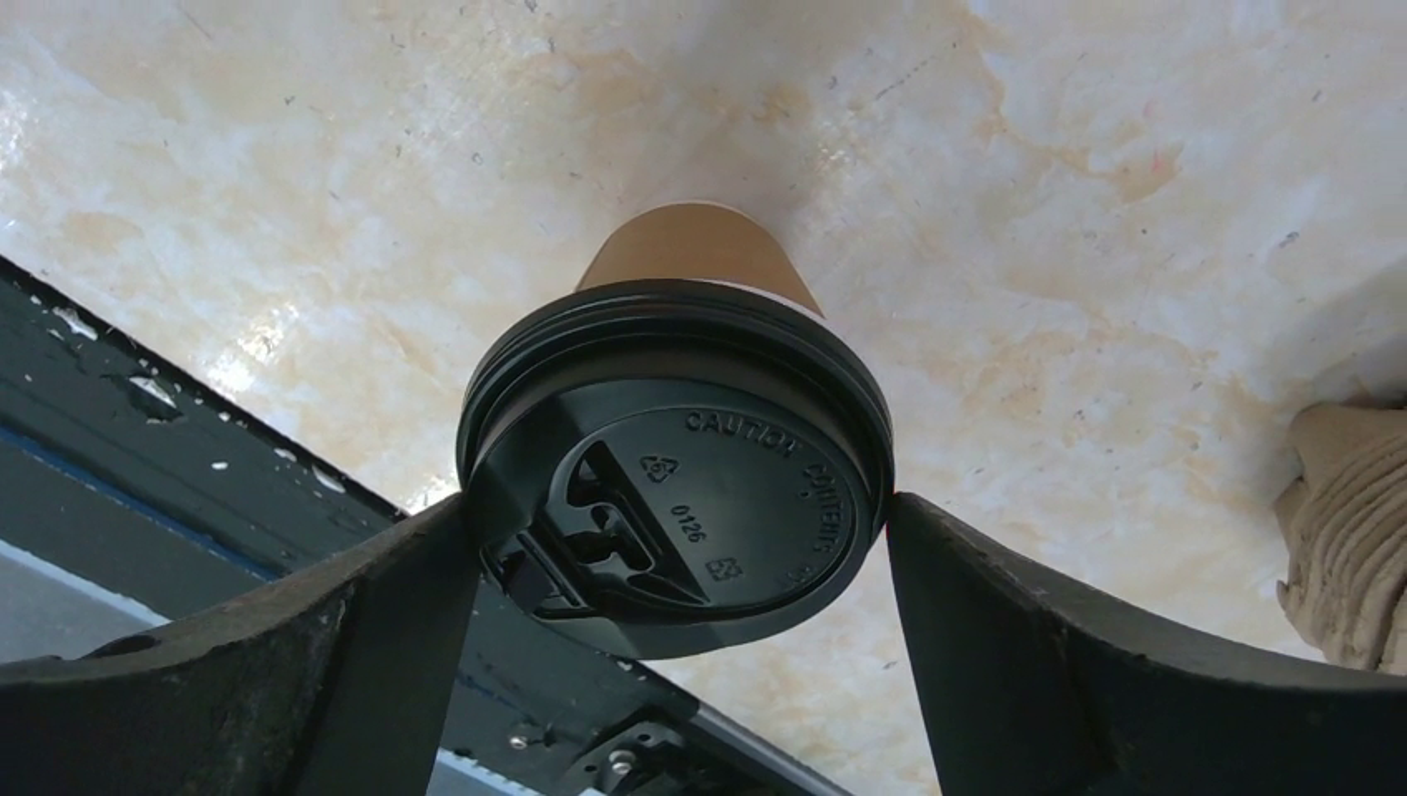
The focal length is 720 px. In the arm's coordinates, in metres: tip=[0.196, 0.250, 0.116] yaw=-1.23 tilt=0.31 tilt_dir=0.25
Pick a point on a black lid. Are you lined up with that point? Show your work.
Black lid: at (676, 451)
Going straight down, the gripper lands at: (684, 501)
Gap right in the image ≈ -0.002 m
Gap up in the image ≈ 0.020 m
Image right, in the arm's axes = (cos(yaw), sin(yaw)) = (cos(-1.23), sin(-1.23)) = (0.334, -0.942)
Image up, in the arm's axes = (-sin(yaw), cos(yaw)) = (0.942, 0.334)
Move = gap right · image right + gap up · image up = -0.002 · (0.334, -0.942) + 0.020 · (0.942, 0.334) = (0.018, 0.009) m
Target = tip + move = (0.196, 0.250) + (0.018, 0.009) = (0.214, 0.259) m
Distance to move = √(0.018² + 0.009²) = 0.02012 m
Lined up (within 0.02 m)? 0.02012 ≥ 0.02, so no
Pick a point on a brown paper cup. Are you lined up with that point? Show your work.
Brown paper cup: at (686, 241)
Going straight down, the gripper lands at: (684, 501)
Gap right in the image ≈ 0.001 m
Gap up in the image ≈ 0.036 m
Image right, in the arm's axes = (cos(yaw), sin(yaw)) = (cos(-1.23), sin(-1.23)) = (0.334, -0.942)
Image up, in the arm's axes = (-sin(yaw), cos(yaw)) = (0.942, 0.334)
Move = gap right · image right + gap up · image up = 0.001 · (0.334, -0.942) + 0.036 · (0.942, 0.334) = (0.034, 0.011) m
Target = tip + move = (0.196, 0.250) + (0.034, 0.011) = (0.230, 0.261) m
Distance to move = √(0.034² + 0.011²) = 0.036 m
Lined up (within 0.02 m)? 0.036 ≥ 0.02, so no
